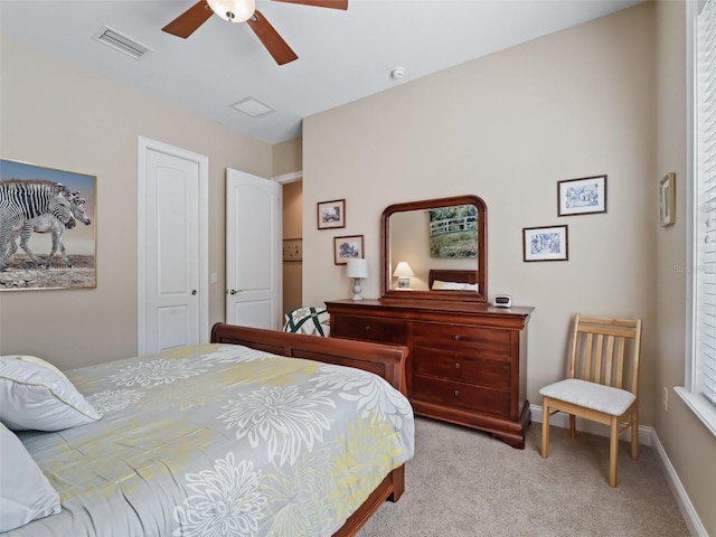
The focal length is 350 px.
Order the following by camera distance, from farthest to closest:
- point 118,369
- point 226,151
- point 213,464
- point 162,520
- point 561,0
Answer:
point 226,151
point 561,0
point 118,369
point 213,464
point 162,520

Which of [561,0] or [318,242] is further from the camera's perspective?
[318,242]

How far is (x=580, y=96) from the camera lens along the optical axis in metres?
2.48

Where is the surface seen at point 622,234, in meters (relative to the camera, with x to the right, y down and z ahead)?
(1.79, -0.23, 2.34)

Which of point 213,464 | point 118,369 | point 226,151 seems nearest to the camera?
point 213,464

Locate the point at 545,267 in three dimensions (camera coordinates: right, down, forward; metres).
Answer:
(1.40, 0.00, 2.58)

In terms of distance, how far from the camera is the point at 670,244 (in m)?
1.92

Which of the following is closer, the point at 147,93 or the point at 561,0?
the point at 561,0

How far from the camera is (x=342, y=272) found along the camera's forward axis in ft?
12.0

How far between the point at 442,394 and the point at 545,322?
94cm

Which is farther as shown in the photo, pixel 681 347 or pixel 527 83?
pixel 527 83

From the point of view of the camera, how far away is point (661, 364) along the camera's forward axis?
2072mm

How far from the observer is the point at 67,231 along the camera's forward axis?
281 cm

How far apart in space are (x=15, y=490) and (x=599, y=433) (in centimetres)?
298

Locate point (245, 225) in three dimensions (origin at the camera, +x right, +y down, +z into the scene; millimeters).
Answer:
(-1325, -508, 4078)

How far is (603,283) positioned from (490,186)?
3.52 feet

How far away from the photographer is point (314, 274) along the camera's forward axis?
385 cm

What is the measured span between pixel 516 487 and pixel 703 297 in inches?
50.3

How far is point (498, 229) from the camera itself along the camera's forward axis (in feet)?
9.07

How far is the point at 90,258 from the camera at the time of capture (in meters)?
2.93

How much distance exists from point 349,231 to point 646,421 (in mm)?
2738

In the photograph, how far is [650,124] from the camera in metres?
2.26

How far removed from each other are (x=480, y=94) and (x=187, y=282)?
3.33 meters
